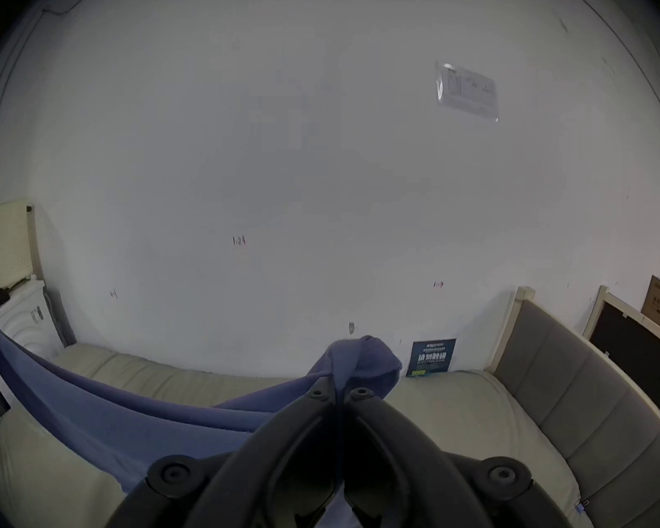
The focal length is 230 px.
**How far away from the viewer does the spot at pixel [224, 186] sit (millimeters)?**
Somewhere near 603 millimeters.

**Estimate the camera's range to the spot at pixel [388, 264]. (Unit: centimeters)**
That's 66.9 centimeters.

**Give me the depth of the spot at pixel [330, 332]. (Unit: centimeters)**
73.0 centimeters.

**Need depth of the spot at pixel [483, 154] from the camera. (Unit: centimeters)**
56.8 centimeters.

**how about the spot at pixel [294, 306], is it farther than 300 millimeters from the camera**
Yep

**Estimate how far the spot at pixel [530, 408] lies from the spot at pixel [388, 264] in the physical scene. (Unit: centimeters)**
roughly 66.3 centimeters

